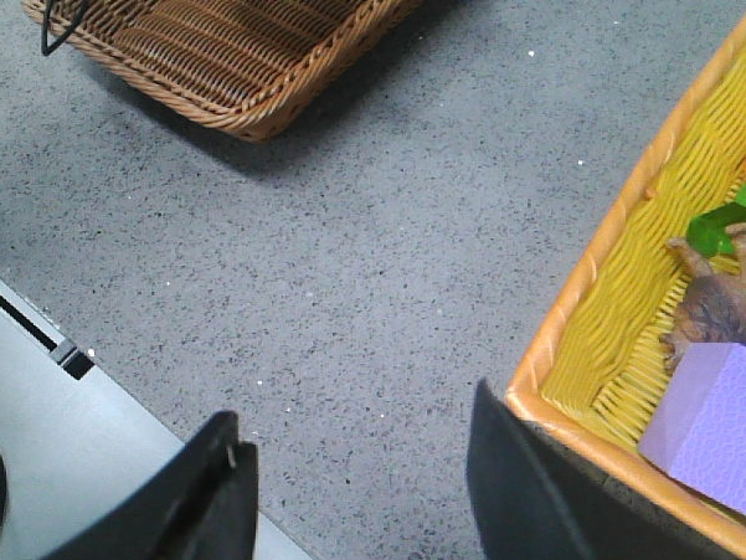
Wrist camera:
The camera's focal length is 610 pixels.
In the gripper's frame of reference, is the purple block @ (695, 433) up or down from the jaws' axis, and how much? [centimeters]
The TCP, moving up or down in the gripper's own frame to center on the purple block @ (695, 433), needs to go 7.1 centimeters down.
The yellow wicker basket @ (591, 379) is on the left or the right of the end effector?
Measured against the claw, the yellow wicker basket @ (591, 379) lies right.
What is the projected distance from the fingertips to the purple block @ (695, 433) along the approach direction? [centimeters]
Moving straight along its axis, the tool tip reaches the level of the purple block @ (695, 433) after 11.2 centimeters.
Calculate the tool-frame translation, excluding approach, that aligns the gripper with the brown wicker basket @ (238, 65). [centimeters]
To line the gripper up with the brown wicker basket @ (238, 65) in its own frame, it should move 8.7 centimeters to the left and 6.3 centimeters up.
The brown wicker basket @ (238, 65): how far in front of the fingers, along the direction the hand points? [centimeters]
The remaining forward travel before the fingers are even with the brown wicker basket @ (238, 65) is 39.6 centimeters.
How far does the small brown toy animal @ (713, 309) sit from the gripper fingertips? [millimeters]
From the fingertips, the distance to the small brown toy animal @ (713, 309) comes to 258 millimeters.
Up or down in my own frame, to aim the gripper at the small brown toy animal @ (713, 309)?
To aim directly at the small brown toy animal @ (713, 309), the end effector must shift, in its own frame, down.
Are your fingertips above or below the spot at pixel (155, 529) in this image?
The fingertips appear above the spot at pixel (155, 529) in the image.
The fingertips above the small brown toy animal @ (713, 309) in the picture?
Nope.
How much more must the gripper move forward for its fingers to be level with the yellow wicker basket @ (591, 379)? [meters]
To be level with the yellow wicker basket @ (591, 379), the gripper must still advance 0.175 meters.
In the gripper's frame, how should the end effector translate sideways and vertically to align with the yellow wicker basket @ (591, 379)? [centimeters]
The in-plane displacement from the gripper axis to the yellow wicker basket @ (591, 379) amounts to 11.9 centimeters to the right and 8.2 centimeters down.
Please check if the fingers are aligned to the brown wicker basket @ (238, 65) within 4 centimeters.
nope
